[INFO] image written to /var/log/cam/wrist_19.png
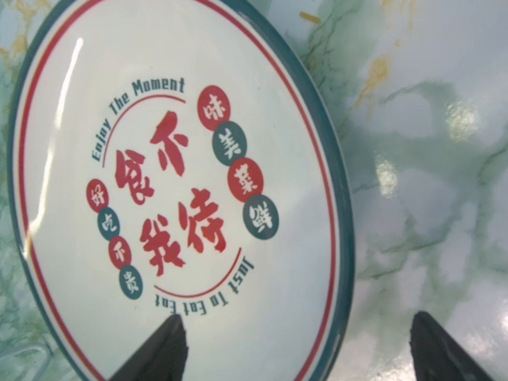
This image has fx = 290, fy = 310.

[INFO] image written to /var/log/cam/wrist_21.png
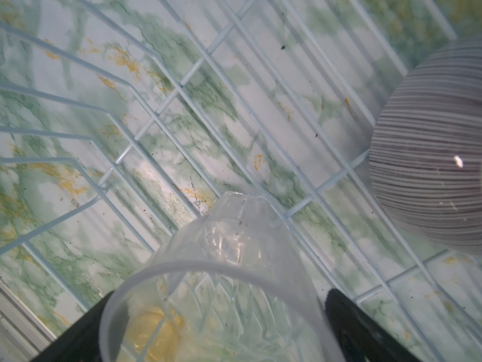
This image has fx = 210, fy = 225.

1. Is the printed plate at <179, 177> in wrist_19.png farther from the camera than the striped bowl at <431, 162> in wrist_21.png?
Yes.
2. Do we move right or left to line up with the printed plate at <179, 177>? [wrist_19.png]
Left.
